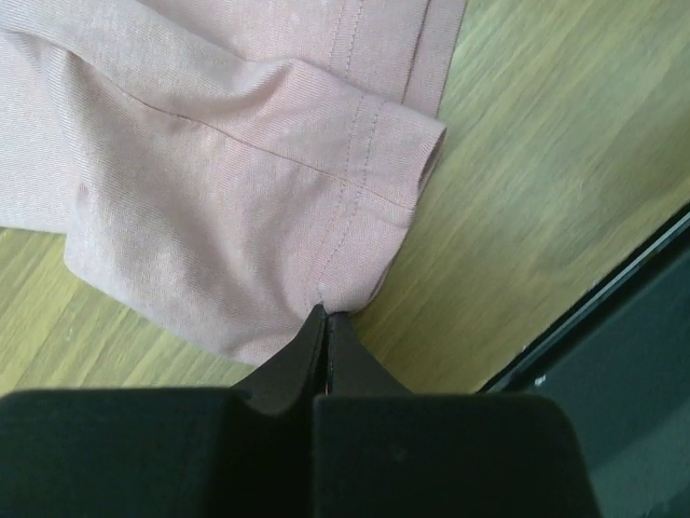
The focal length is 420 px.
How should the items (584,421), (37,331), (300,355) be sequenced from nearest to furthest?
(300,355) → (584,421) → (37,331)

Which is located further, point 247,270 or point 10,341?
point 10,341

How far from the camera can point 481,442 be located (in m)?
0.031

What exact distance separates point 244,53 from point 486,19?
78 mm

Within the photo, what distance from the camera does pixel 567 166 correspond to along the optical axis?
0.436ft

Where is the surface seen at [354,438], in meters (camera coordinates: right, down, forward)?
(0.000, 0.013, 0.031)

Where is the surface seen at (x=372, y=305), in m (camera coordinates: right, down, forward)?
(0.009, 0.015, 0.151)

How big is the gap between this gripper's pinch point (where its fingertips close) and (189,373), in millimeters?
65

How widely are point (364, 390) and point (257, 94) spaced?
0.332 feet

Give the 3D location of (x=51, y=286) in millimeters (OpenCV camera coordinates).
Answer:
(-121, 9, 170)

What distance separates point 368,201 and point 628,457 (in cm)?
12.7

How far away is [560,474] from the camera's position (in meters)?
0.029

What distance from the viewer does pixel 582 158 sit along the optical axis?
13.2 cm

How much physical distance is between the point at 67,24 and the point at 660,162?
0.189 meters

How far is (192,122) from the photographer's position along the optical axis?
0.461 feet

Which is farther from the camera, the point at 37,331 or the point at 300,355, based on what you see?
the point at 37,331

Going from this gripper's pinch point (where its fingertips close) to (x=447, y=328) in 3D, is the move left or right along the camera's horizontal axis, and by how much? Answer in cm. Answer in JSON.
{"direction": "right", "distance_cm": 4.2}

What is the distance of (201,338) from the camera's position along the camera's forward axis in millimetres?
149

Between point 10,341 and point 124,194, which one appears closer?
point 124,194

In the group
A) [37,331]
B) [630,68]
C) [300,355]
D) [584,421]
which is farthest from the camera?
[37,331]

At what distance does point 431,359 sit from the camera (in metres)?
0.152

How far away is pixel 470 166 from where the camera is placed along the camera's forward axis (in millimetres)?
137

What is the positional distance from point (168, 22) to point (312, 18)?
4.5cm

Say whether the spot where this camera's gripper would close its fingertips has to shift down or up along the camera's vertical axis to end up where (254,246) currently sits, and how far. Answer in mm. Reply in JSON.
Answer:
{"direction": "up", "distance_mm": 25}

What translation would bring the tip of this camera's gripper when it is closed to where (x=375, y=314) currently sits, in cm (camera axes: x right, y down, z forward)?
(1.6, -0.1, 0.2)

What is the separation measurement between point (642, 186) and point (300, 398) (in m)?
0.125

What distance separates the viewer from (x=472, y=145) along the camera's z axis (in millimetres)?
136
